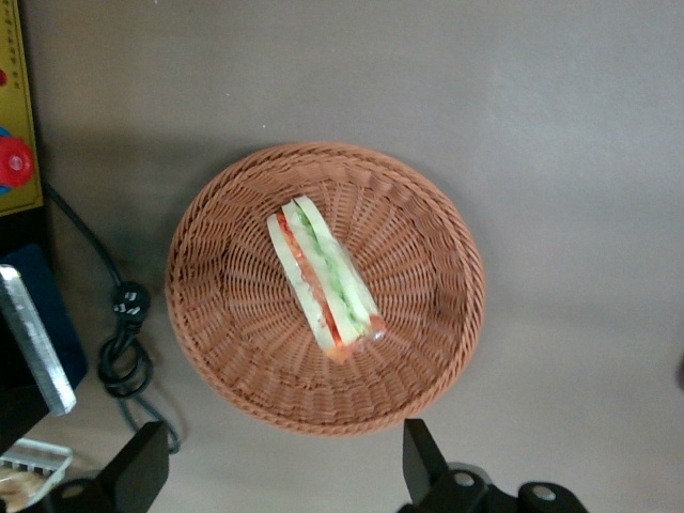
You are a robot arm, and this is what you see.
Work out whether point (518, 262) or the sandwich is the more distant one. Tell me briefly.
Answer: Point (518, 262) is deeper.
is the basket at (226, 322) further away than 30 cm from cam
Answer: yes
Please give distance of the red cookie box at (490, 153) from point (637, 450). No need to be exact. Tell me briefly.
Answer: I don't see any red cookie box in this image.
